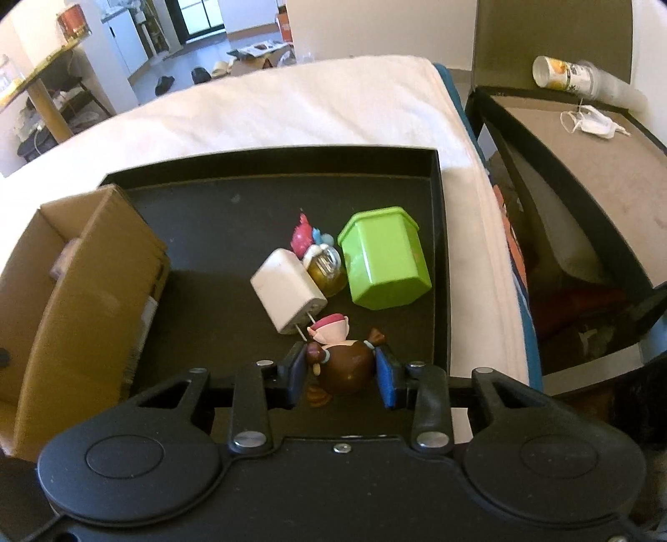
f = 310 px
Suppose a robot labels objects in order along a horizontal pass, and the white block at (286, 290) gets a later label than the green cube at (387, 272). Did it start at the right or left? Right.
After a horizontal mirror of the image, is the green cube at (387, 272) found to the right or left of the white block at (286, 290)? Left.
